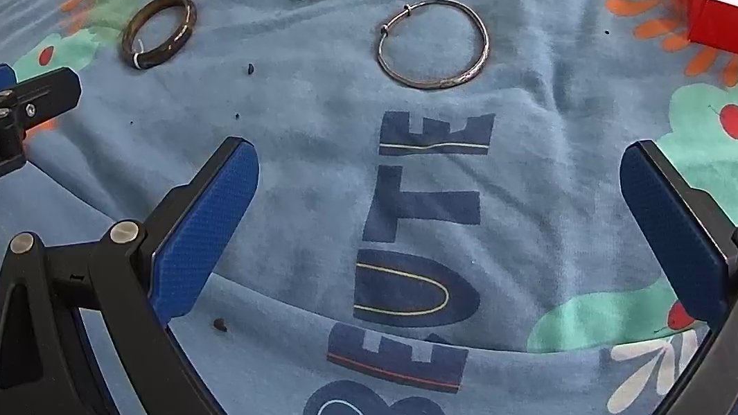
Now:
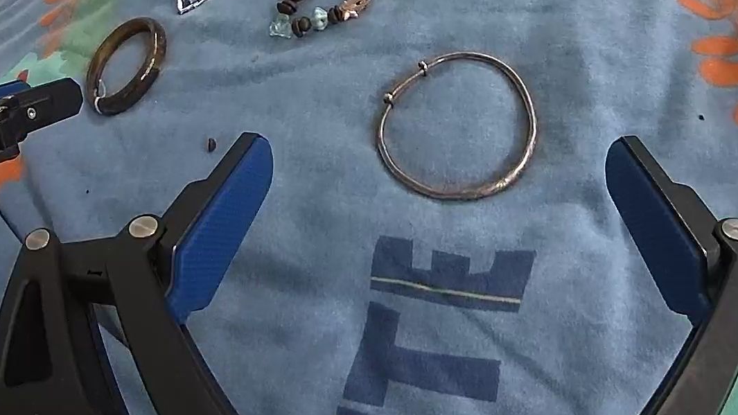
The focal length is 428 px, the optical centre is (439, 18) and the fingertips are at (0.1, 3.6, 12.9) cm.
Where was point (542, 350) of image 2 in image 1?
[509, 181]
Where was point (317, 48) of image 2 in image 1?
[328, 3]
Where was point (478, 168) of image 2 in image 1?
[450, 68]
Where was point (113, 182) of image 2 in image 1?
[159, 110]
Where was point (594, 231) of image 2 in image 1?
[536, 104]
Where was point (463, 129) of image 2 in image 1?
[439, 45]
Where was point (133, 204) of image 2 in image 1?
[181, 121]
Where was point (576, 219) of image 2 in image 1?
[522, 96]
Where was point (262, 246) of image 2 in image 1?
[298, 128]
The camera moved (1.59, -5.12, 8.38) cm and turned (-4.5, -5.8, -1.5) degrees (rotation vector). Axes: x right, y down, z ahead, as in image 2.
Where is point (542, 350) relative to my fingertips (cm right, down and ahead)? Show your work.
In image 1: (509, 181)
Lens distortion: too large to triangulate
Depth by eye ≈ 11.3 cm
Right of the camera ≈ 3.6 cm
Down from the camera ≈ 11.7 cm
Offset = (right, down, depth) - fingertips = (3.6, 11.7, 11.3) - (0.1, 3.6, 12.9) = (3.5, 8.1, -1.6) cm
Between the fingers? no
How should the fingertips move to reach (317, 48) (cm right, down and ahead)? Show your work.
In image 1: (328, 3)
Lens distortion: small
With the camera's turn undone = (328, 3) rotated by (4.5, 5.8, 1.5) degrees = (374, -32)
Parallax in y = -32 - 48 = -80 px
Pixels from centre = -32 - 18 = -50 px
Depth = (focal length · move down - pixels from centre · move ahead) / parallax = (428 · (-5.12) - (-50) · 8.38) / (-80) = (-2191.36 - (-419)) / (-80) = -1772.36 / (-80) = 22.2 cm
Right of the camera ≈ -6.5 cm
Down from the camera ≈ 1.6 cm
Offset = (right, down, depth) - fingertips = (-6.5, 1.6, 22.2) - (0.1, 3.6, 12.9) = (-6.6, -2.0, 9.3) cm
Between the fingers? no
